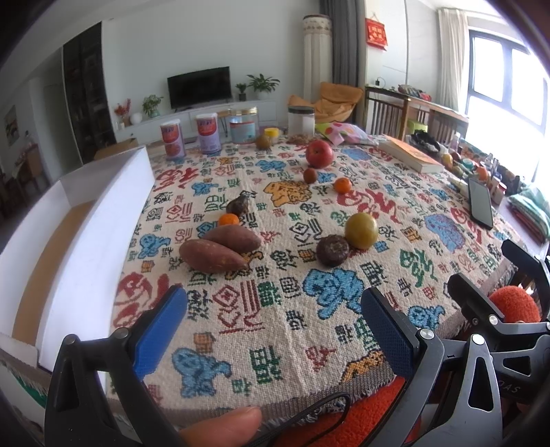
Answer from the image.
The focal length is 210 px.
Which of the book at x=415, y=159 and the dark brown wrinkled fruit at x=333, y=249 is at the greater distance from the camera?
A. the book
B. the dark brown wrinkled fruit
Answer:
A
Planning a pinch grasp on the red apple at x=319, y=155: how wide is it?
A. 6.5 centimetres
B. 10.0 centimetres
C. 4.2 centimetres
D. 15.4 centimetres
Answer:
A
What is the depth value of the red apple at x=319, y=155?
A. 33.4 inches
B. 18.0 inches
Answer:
B
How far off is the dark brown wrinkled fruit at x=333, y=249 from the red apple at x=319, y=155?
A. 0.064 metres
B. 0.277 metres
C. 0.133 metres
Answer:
B
